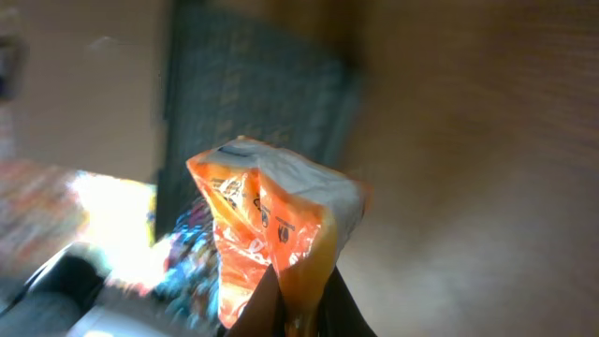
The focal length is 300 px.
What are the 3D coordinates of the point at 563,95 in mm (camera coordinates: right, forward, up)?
(165, 186, 45)

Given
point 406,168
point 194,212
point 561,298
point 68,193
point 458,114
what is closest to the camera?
point 561,298

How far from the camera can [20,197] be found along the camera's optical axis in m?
2.765

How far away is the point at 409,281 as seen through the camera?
0.287 meters

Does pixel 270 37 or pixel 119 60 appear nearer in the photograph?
pixel 270 37

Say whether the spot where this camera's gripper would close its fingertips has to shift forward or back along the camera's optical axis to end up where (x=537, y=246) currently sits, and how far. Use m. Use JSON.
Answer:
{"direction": "forward", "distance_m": 0.089}

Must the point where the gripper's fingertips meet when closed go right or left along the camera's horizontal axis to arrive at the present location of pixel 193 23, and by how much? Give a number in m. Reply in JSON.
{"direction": "left", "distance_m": 0.132}

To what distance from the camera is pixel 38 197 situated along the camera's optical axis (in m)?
2.805

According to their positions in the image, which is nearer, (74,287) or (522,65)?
(522,65)

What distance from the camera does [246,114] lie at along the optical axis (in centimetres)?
45.8

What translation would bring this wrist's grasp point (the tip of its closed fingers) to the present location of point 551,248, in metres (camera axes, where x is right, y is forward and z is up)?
(0.150, 0.082, -0.013)

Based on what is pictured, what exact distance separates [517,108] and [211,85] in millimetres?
351

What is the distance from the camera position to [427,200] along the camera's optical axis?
28.6 cm

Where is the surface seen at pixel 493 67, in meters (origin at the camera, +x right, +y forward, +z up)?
(0.158, 0.241, 0.080)

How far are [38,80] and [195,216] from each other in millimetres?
717

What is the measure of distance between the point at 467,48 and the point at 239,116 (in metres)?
0.305

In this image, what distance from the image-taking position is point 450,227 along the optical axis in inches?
9.93

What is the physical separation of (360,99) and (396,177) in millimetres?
176

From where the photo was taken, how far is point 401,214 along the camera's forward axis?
1.048ft

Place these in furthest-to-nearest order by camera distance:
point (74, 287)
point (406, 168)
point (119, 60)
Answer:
point (119, 60), point (74, 287), point (406, 168)

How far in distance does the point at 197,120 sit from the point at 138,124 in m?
0.611

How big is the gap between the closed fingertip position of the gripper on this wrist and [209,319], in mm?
464

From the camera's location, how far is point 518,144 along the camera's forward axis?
209mm

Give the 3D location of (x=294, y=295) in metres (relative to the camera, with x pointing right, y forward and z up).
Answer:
(-0.001, 0.074, -0.031)

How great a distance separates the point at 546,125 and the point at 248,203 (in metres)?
0.201

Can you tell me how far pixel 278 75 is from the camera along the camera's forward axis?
0.441 m

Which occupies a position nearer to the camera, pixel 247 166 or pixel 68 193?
pixel 247 166
